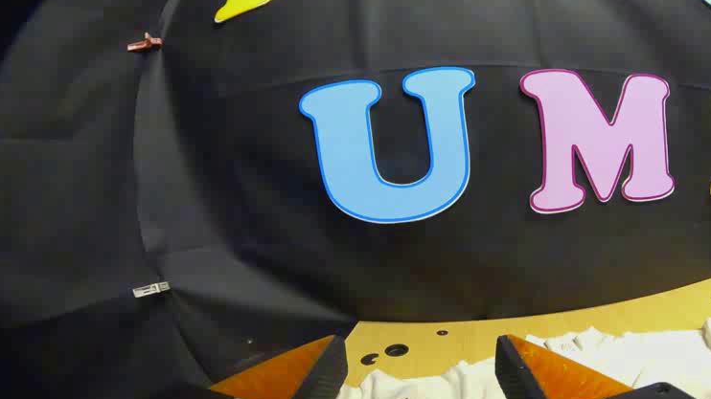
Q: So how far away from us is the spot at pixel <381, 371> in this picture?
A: 0.525 m
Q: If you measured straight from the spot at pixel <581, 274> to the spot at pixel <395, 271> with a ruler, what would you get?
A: 0.431 m
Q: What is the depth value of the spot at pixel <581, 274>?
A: 0.529 m
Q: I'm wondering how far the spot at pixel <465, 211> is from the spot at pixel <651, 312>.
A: 0.575 m
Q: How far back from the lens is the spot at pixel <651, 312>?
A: 0.426 m
